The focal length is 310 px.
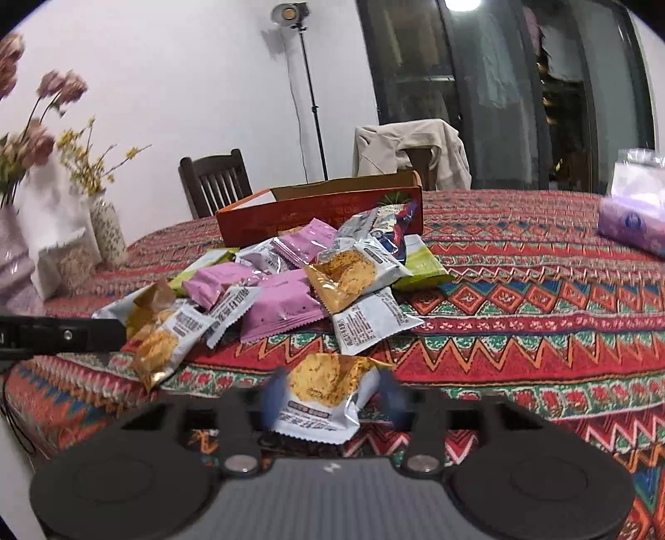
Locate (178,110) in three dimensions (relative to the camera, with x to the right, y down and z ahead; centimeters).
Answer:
(-58.4, -71.9, 89.9)

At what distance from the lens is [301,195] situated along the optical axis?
64.5cm

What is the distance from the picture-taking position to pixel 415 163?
4.136ft

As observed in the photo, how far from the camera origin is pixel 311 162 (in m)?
1.842

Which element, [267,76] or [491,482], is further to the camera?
[267,76]

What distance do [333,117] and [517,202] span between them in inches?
62.30

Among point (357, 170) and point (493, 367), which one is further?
point (357, 170)

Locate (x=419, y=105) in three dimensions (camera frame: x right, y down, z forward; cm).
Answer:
(60.7, -137.5, 180.5)

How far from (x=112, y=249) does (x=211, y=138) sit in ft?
2.460

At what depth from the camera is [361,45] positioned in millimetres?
1517

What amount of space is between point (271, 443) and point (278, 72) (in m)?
2.073

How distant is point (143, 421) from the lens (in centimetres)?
7.0

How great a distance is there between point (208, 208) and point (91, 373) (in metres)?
0.944

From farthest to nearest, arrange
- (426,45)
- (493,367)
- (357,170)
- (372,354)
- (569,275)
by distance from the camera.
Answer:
1. (426,45)
2. (357,170)
3. (569,275)
4. (372,354)
5. (493,367)

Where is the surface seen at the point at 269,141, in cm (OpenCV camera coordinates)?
(-34.6, -86.3, 150.4)

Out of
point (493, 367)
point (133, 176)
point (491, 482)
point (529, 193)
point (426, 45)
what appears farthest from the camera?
point (426, 45)

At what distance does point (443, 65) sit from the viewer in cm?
162.0

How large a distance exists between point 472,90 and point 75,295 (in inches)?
103.49

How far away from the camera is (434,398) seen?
0.089 metres

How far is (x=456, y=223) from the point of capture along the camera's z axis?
44.7cm

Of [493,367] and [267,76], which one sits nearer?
[493,367]

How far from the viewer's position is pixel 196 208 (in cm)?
102.3

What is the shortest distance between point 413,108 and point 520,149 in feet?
3.094
